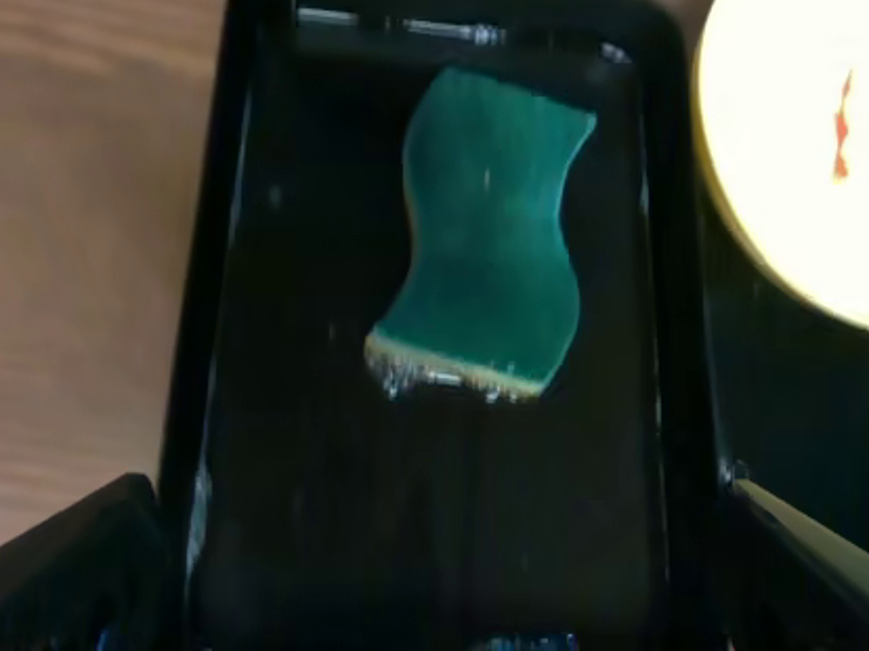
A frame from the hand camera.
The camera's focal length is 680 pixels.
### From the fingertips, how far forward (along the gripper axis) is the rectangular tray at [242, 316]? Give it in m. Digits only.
0.159

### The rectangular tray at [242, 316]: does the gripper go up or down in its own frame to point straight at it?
down

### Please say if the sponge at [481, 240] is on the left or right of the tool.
right

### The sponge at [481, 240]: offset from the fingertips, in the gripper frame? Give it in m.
0.018 right, then 0.029 down, then 0.166 forward

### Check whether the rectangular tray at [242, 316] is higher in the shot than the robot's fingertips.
yes

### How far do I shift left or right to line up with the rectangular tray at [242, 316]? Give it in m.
0.074 left

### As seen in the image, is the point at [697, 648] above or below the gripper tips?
below

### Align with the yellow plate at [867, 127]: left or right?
right

